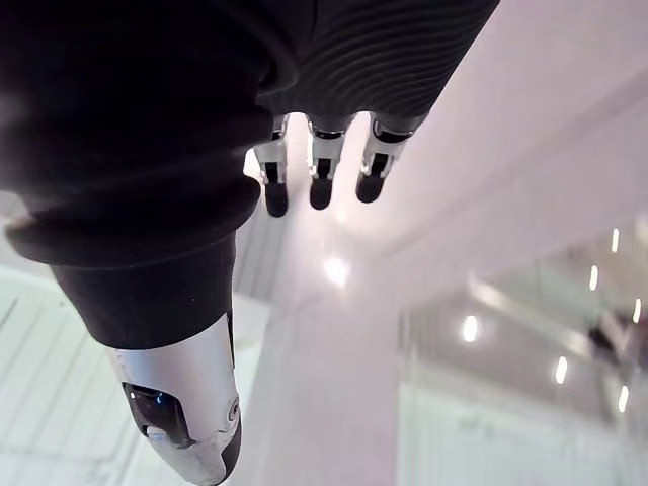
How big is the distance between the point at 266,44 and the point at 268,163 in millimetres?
101

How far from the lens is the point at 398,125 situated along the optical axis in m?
0.11

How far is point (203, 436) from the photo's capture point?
79 mm

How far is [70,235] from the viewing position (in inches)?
1.93

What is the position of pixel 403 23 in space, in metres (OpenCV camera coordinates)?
(0.021, -0.054, 0.071)

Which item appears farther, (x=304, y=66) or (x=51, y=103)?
(x=304, y=66)

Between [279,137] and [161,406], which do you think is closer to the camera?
[161,406]

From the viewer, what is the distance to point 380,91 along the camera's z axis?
0.09 metres

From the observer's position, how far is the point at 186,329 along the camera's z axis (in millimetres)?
67

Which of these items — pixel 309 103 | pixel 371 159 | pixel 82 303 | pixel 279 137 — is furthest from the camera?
pixel 371 159

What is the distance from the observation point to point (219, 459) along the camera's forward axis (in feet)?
0.28

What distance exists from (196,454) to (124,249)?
0.199 feet

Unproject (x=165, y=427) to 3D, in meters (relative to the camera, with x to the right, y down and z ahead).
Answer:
(-0.035, 0.041, 0.074)

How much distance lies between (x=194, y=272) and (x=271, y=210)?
12.9 cm

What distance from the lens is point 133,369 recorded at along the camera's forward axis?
0.221 feet

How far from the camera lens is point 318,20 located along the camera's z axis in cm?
6.3

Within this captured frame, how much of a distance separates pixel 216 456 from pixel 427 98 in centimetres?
12.3

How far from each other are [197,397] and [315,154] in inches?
4.56

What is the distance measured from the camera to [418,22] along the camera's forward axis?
0.07m

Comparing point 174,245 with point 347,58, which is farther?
point 347,58

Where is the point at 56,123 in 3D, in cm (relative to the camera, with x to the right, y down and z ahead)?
(-3.3, -1.7, 4.0)

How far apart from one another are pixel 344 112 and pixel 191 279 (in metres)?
0.07

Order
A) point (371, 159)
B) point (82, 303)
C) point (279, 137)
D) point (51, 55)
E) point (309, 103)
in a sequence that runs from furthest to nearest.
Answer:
1. point (371, 159)
2. point (279, 137)
3. point (309, 103)
4. point (82, 303)
5. point (51, 55)
